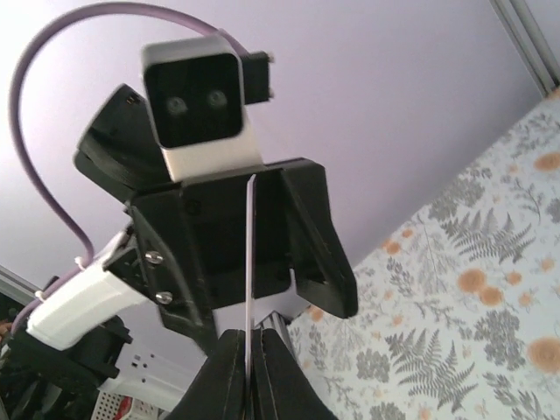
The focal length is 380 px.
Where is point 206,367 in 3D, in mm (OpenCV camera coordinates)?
(-14, 30, 70)

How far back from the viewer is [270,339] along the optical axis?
0.082m

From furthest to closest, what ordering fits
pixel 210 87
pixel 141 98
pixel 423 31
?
1. pixel 423 31
2. pixel 141 98
3. pixel 210 87

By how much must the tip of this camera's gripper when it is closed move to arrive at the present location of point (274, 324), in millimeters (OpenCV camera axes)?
(-8, 226, 762)

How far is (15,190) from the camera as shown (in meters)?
0.643

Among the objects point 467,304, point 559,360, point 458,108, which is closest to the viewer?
point 559,360

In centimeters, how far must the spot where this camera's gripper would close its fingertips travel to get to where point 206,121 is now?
11.2

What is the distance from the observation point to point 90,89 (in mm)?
599

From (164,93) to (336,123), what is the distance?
597 millimetres

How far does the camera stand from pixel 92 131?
0.228m

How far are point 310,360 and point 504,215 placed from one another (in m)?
0.419

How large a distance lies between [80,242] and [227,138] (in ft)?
2.154

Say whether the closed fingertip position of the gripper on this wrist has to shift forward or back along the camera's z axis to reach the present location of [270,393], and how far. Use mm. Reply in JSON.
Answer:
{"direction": "back", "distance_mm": 33}

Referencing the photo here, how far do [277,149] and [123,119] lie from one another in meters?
0.500

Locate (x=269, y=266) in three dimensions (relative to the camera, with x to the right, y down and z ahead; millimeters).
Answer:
(-6, 30, 200)

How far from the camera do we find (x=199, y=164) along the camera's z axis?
183mm

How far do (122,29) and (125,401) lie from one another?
90.0 cm

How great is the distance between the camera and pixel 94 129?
8.97 inches

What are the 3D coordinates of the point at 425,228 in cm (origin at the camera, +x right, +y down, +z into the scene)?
(27.2, 3.6, 73.3)

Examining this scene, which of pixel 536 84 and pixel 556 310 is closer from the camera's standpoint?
pixel 556 310

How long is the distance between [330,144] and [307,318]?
1.188ft

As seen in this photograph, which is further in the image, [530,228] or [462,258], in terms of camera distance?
[462,258]

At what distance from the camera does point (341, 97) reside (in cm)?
70.4

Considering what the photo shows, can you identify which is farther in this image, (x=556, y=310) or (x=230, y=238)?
(x=556, y=310)

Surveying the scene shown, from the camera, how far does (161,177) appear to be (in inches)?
9.70

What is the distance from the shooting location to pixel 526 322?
51.0 cm

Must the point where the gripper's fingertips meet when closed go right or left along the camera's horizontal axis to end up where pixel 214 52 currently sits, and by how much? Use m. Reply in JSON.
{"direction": "left", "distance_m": 0.021}
